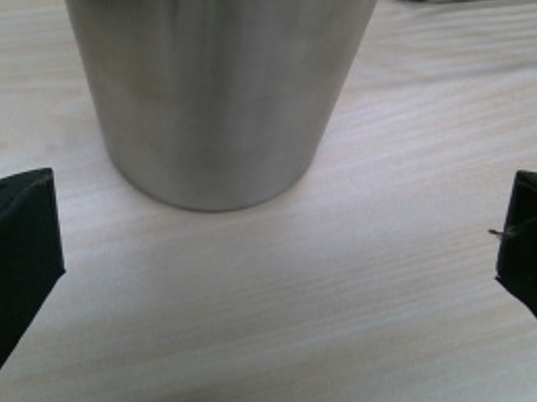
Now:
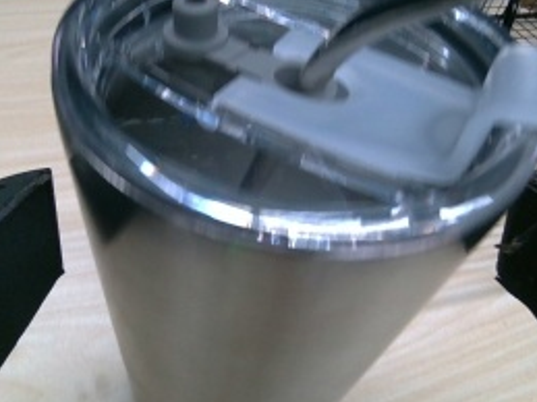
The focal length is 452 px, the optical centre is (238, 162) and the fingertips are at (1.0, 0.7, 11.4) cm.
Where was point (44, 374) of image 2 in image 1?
[8, 128]
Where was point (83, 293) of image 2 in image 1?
[53, 60]
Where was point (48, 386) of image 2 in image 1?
[12, 139]
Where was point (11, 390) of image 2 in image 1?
out of view
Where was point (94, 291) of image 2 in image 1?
[67, 58]
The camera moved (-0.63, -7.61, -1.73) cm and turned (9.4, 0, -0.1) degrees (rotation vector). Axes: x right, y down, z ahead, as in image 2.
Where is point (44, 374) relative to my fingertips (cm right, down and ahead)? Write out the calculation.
Match in image 1: (8, 128)
Lens distortion: small
Without the rotation = (8, 128) rotated by (-9.4, 0, 0.1) degrees = (8, 202)
Disparity in y = 202 - 374 = -172 px
Pixels from centre = 202 - 162 = 40 px
Depth = (focal length * move down - pixels from centre * move ahead) / disparity = (452 * (-7.61) - 40 * (-1.73)) / (-172) = (-3439.72 - (-69.2)) / (-172) = -3370.52 / (-172) = 19.6 cm
Right of the camera = (x - centre x) * depth / focal length = (44 - 238) * 19.6 / 452 = -8.4 cm
Down from the camera = (y - centre y) * depth / focal length = (374 - 162) * 19.6 / 452 = 9.2 cm
From the fingertips = (right, down, depth) - fingertips = (-8.4, 9.2, 19.6) - (1.0, 0.7, 11.4) = (-9.4, 8.5, 8.2) cm
Between the fingers? no
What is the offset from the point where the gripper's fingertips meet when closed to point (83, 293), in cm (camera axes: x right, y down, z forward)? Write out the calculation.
Match in image 1: (53, 60)
Lens distortion: small
Without the rotation = (53, 60) rotated by (-9.4, 0, 0.1) degrees = (57, 135)
Disparity in y = 135 - 293 = -158 px
Pixels from centre = 135 - 162 = -27 px
Depth = (focal length * move down - pixels from centre * move ahead) / disparity = (452 * (-7.61) - (-27) * (-1.73)) / (-158) = (-3439.72 - 46.71) / (-158) = -3486.43 / (-158) = 22.1 cm
Right of the camera = (x - centre x) * depth / focal length = (83 - 238) * 22.1 / 452 = -7.6 cm
Down from the camera = (y - centre y) * depth / focal length = (293 - 162) * 22.1 / 452 = 6.4 cm
From the fingertips = (right, down, depth) - fingertips = (-7.6, 6.4, 22.1) - (1.0, 0.7, 11.4) = (-8.6, 5.7, 10.7) cm
Between the fingers? no
